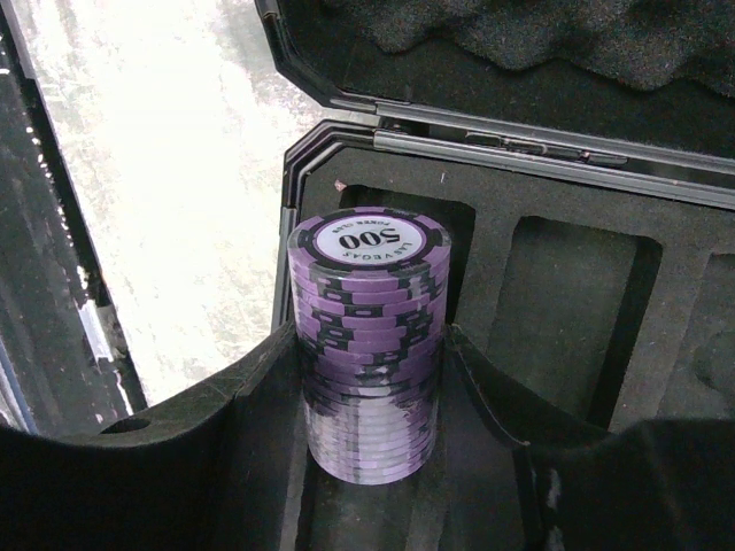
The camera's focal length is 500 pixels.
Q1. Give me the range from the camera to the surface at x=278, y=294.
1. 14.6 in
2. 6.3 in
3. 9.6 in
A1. 2

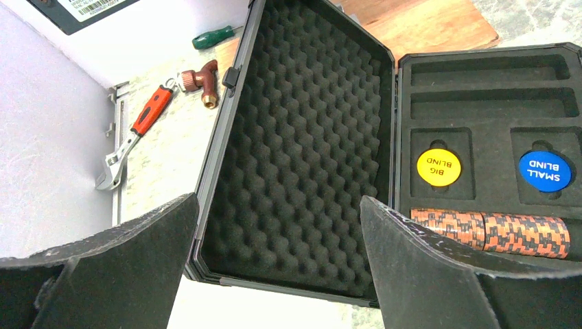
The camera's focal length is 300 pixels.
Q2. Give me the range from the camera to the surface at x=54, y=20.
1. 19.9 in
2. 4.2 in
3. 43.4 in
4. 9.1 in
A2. 4

